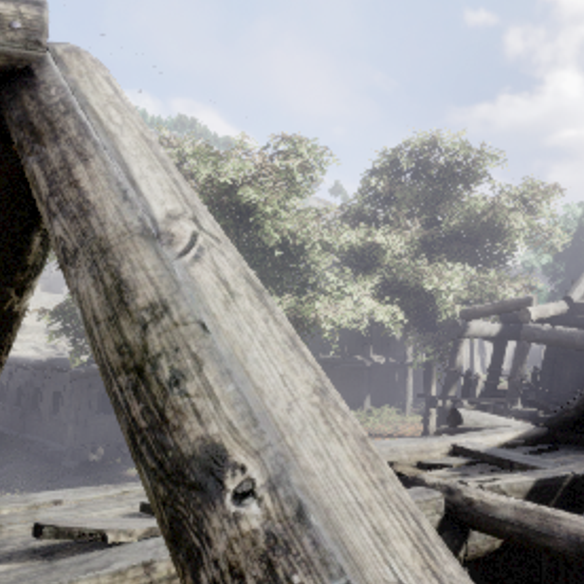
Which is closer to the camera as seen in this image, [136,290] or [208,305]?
[208,305]

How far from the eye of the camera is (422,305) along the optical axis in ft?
78.1

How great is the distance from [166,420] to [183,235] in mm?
589

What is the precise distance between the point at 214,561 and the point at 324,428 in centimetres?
30

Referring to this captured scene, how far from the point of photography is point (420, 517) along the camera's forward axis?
4.34 ft

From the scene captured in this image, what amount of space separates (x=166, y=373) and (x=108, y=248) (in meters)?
0.53

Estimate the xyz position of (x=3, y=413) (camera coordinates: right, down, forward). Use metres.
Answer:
(-11.86, 4.99, 32.45)

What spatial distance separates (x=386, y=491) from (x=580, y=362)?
19674 mm

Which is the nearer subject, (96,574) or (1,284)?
(1,284)

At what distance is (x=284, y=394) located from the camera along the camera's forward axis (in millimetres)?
1454

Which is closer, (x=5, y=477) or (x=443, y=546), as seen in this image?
(x=443, y=546)

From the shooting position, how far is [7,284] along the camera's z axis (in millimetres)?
4026

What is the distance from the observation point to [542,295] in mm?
36463

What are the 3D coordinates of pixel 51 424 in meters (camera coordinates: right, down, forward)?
(-8.37, 4.65, 27.35)

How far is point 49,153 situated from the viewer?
2.47m

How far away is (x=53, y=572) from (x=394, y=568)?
4.94 metres

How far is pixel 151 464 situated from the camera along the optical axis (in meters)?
1.48

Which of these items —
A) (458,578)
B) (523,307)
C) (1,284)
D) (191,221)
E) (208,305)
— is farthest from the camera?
(523,307)

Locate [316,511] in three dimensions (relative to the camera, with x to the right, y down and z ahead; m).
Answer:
(0.05, 0.37, 1.22)

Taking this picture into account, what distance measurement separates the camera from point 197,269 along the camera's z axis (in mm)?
1797

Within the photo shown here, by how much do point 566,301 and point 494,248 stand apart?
6594 millimetres

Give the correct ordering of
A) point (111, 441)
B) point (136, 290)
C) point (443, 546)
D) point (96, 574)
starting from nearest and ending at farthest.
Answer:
point (443, 546) < point (136, 290) < point (96, 574) < point (111, 441)

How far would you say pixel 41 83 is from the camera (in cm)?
283
